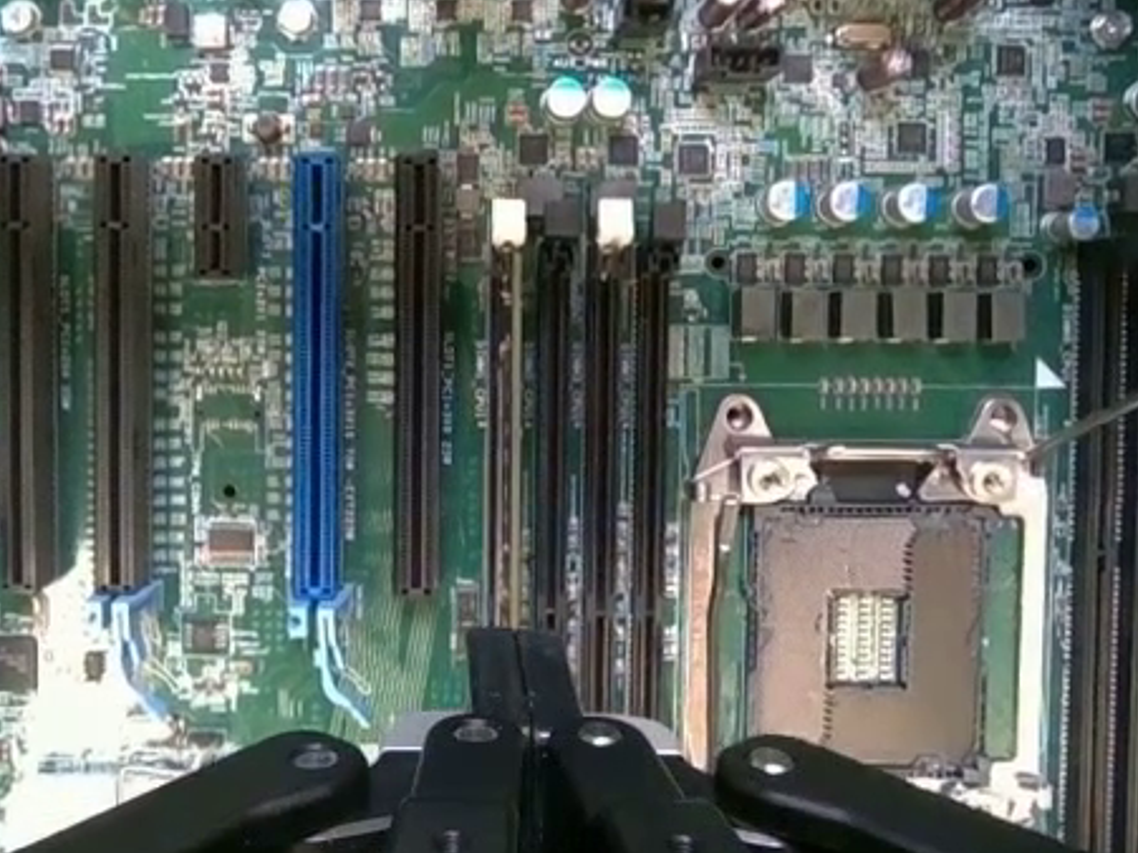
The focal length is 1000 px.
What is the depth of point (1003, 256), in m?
0.208
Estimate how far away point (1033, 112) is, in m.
0.208
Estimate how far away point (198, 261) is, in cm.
20.3
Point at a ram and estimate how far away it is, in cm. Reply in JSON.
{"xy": [505, 445], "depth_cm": 20.9}
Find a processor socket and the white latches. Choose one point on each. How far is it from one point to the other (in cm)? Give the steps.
Processor socket: at (871, 622), depth ≈ 20.9 cm
White latches: at (508, 215), depth ≈ 19.0 cm
Gap in the image plane ≈ 11.4 cm
Depth gap = 20.9 − 19.0 = 1.9 cm
Straight-line distance = √(gap in the image plane² + depth gap²) = √(11.4² + 1.9²) = 11.6 cm
